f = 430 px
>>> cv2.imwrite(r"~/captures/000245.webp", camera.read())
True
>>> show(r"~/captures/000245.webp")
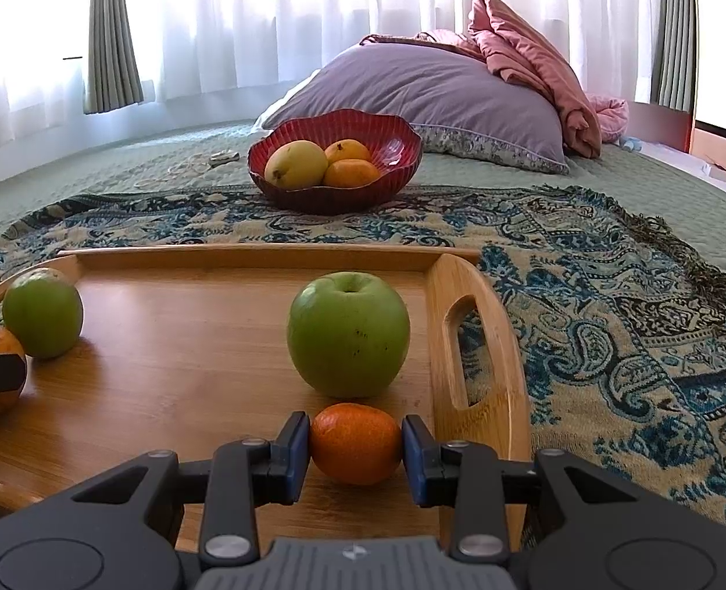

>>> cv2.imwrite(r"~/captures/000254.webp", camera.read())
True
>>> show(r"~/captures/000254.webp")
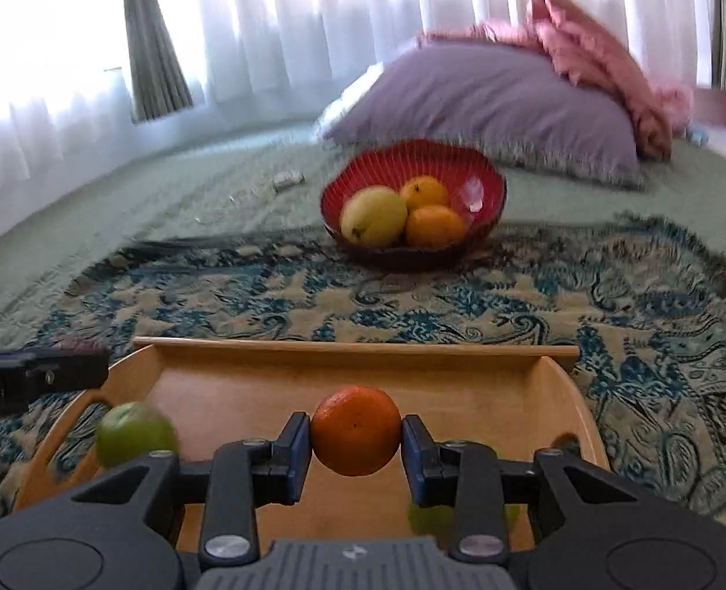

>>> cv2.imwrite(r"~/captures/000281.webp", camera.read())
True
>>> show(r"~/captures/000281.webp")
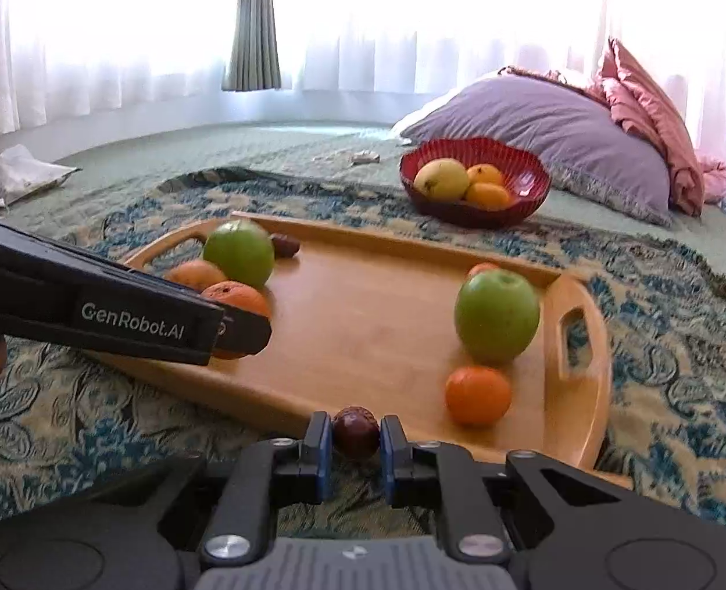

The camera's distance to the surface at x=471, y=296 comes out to 10.4 inches.
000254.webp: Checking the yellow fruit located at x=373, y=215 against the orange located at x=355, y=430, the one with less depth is the orange.
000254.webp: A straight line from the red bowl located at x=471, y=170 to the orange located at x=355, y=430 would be 17.7 inches long.
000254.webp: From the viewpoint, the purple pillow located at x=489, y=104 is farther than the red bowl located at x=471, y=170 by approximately 9.3 inches.
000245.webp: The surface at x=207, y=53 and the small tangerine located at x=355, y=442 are 69.3 inches apart.
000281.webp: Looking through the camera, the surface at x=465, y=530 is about 2.3 inches away.
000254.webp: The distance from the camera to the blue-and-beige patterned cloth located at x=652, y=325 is 12.7 inches.
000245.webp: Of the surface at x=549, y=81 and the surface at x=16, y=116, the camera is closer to the surface at x=549, y=81.
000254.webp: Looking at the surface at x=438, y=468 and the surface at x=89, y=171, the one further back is the surface at x=89, y=171.
